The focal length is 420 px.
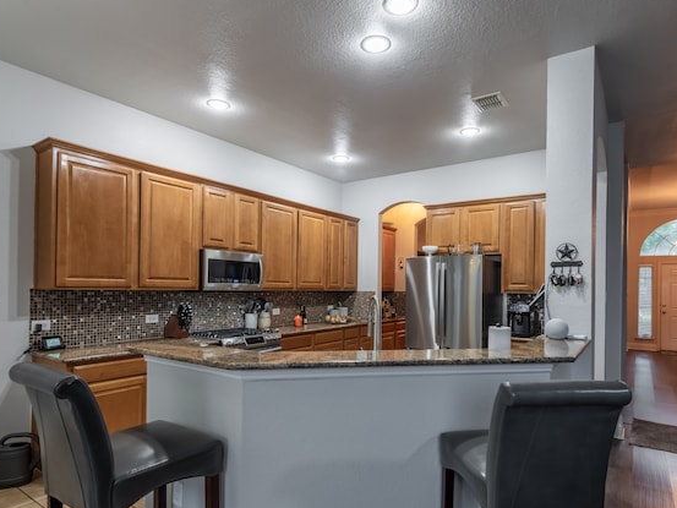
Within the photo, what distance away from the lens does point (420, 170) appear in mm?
5566

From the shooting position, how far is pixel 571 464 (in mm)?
1398

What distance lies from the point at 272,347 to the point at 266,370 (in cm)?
263

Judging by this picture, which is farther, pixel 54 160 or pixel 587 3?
pixel 54 160

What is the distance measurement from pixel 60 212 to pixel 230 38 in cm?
169

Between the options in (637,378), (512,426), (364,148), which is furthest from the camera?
(637,378)

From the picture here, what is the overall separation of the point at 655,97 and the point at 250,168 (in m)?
3.87

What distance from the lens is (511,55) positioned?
105 inches

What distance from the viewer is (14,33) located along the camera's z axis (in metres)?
2.67

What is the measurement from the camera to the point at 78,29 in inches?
102

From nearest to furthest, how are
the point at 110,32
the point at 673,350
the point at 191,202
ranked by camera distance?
the point at 110,32, the point at 191,202, the point at 673,350

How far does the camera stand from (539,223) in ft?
14.5

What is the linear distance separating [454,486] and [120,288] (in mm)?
2759

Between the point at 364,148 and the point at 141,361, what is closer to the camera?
the point at 141,361

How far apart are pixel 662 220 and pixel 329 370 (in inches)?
381

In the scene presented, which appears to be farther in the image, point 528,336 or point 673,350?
point 673,350

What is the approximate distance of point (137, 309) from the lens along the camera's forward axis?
3805mm

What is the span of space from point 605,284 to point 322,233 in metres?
3.17

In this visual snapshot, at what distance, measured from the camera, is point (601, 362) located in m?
3.57

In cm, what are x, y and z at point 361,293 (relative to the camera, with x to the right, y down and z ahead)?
(33, 55, 599)

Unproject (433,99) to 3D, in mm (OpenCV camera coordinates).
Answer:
(762, -1227, 3349)

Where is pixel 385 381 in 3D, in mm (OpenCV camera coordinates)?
(201, 545, 1815)

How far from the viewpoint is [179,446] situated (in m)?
1.68
